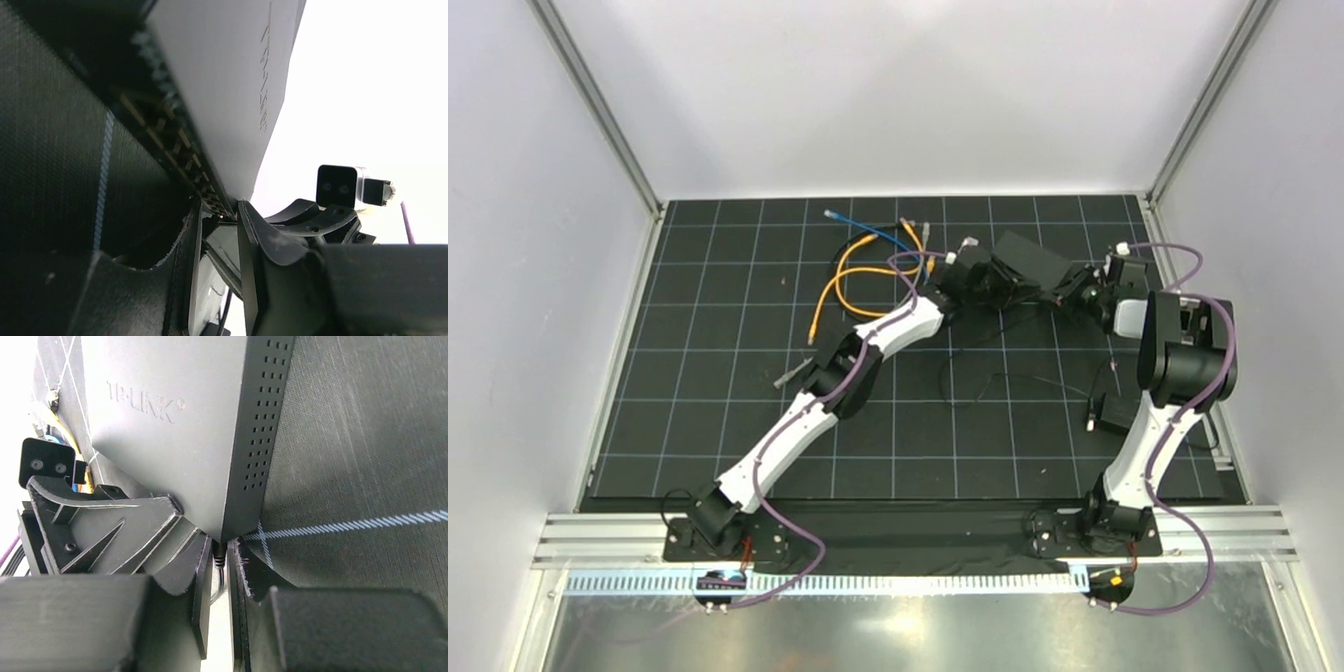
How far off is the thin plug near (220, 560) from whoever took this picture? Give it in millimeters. 138
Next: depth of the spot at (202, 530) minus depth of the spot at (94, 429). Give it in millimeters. -81
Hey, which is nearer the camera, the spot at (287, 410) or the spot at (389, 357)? spot at (389, 357)
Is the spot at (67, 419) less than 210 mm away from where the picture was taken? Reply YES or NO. NO
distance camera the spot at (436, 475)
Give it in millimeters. 79
